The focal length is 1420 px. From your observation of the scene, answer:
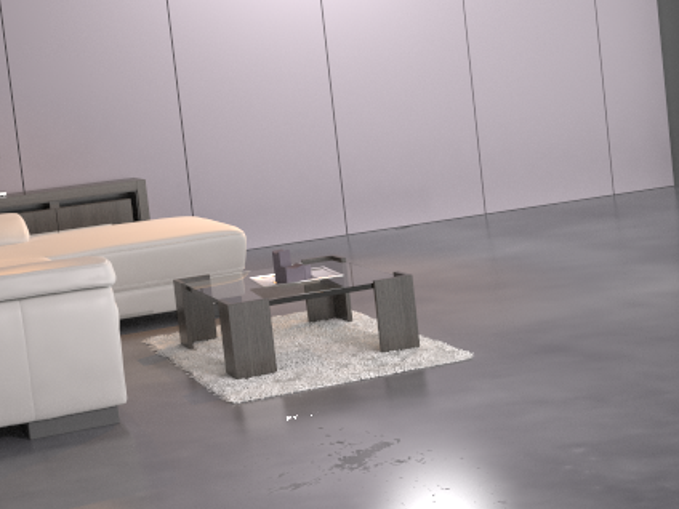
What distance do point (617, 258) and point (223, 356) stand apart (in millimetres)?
2322

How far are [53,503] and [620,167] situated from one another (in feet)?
22.3

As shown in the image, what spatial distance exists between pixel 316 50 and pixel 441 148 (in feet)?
3.55

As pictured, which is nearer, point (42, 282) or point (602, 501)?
point (602, 501)

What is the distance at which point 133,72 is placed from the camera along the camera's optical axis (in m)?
8.76

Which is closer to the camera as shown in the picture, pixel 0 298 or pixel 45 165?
pixel 0 298

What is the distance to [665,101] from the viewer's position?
9.98 metres

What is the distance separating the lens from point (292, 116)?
9.11 m

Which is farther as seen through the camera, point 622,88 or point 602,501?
point 622,88

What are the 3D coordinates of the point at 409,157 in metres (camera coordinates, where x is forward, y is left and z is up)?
(9.39, -0.46, 0.65)

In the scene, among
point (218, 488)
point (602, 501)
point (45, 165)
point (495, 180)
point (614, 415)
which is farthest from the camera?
point (495, 180)

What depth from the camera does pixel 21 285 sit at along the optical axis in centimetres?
447

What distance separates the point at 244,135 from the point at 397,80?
1105 millimetres

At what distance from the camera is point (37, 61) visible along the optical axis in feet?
28.1

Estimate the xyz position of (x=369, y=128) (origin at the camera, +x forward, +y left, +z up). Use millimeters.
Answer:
(9281, -196, 827)

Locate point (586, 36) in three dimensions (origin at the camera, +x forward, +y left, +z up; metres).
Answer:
(9.74, -1.72, 1.52)

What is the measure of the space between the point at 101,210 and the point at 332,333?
3024 millimetres

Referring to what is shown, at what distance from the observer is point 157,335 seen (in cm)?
625

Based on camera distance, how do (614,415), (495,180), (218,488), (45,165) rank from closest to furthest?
(218,488)
(614,415)
(45,165)
(495,180)

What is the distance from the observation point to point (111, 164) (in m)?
8.76

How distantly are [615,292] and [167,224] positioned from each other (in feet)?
7.30

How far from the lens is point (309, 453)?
3988mm

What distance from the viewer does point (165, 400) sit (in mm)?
4897
